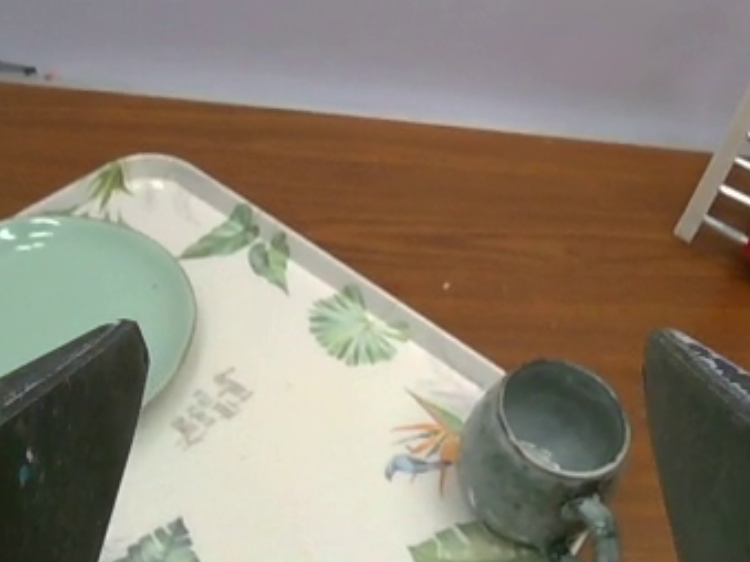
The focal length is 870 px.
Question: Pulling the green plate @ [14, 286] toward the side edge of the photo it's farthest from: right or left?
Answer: right

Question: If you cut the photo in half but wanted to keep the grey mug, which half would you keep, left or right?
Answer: right

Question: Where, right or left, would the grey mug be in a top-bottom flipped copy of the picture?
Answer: right

